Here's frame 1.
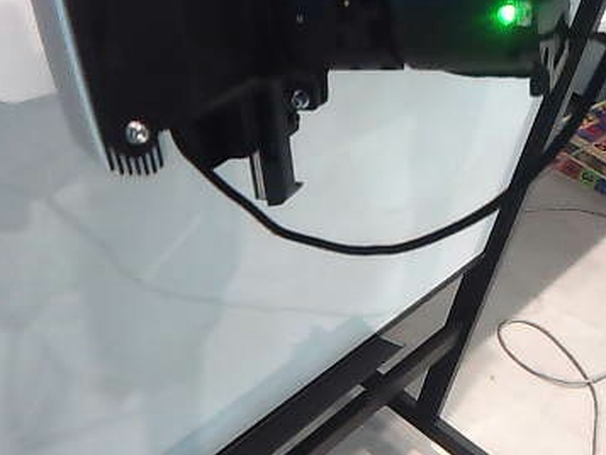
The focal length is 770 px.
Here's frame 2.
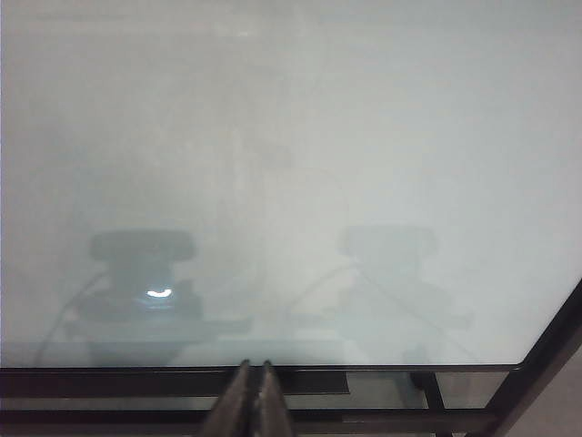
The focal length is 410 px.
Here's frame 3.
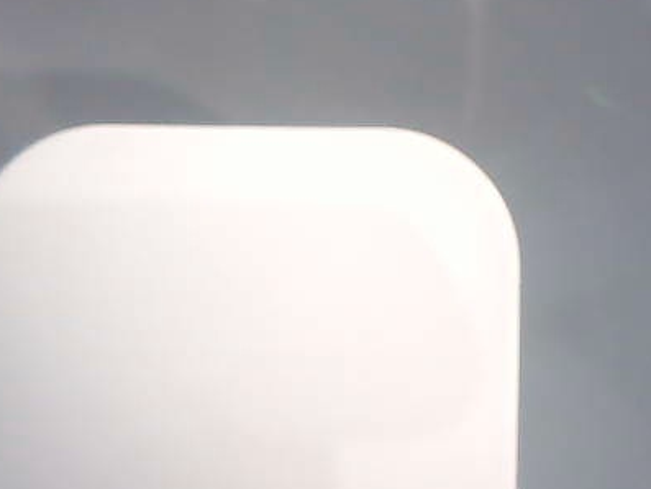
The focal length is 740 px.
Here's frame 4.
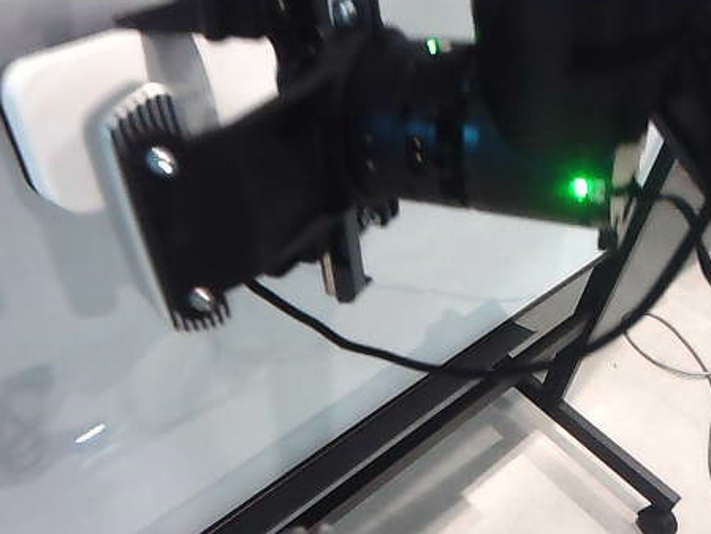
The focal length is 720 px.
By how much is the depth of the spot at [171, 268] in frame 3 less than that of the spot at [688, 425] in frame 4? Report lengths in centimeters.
140.7 cm

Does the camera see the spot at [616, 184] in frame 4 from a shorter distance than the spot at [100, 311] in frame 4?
Yes

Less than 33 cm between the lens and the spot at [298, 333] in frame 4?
No

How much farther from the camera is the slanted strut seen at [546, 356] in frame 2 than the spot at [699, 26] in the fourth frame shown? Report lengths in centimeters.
31.2 cm

